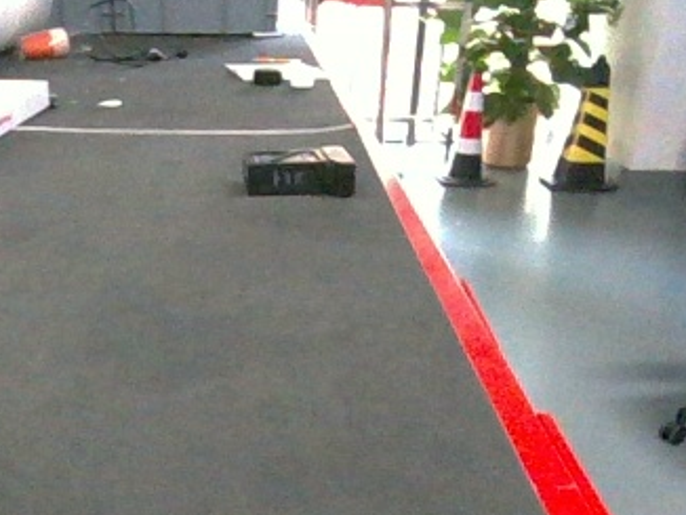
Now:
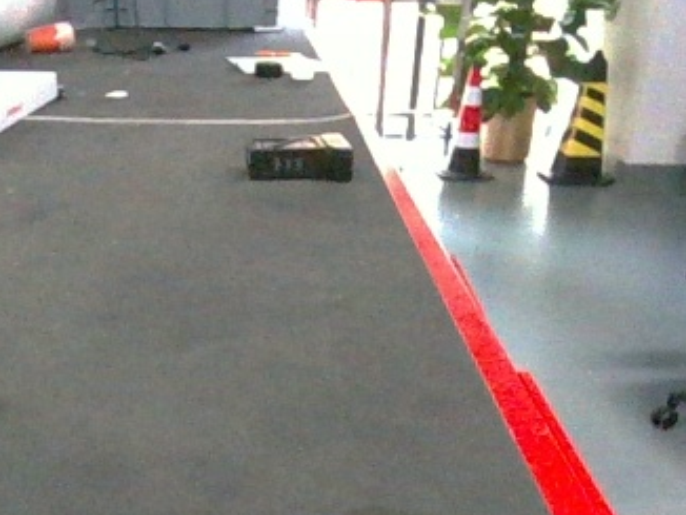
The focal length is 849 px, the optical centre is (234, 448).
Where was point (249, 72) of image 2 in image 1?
[247, 80]
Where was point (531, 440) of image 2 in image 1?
[555, 495]
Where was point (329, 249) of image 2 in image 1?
[331, 272]
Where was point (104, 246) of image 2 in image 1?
[92, 269]
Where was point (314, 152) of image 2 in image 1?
[315, 166]
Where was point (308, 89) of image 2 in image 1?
[308, 97]
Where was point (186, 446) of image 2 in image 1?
[174, 504]
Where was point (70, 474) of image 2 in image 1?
out of view
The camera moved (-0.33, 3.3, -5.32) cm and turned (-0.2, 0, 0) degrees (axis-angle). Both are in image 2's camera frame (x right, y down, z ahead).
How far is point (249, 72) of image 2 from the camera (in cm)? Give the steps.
Same point in image 1: (247, 80)
Lens distortion: small
Without the rotation = (247, 80) rotated by (0.2, 0, 0) degrees = (247, 76)
Disparity in y = 76 - 72 = 4 px, too small to triangulate
Estimated depth ~ 202.3 cm
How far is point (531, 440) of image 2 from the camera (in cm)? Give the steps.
Same point in image 1: (555, 495)
Lens distortion: small
Without the rotation = (555, 495) rotated by (0.2, 0, 0) degrees = (555, 492)
Disparity in y = 492 - 440 = 52 px
Pixels from centre = 492 - 448 = 44 px
Depth = (focal length * move down - pixels from centre * move ahead) / disparity = (849 * 3.3 - 44 * (-5.32)) / 52 = (2801.7 - (-234.08)) / 52 = 3035.78 / 52 = 58.4 cm
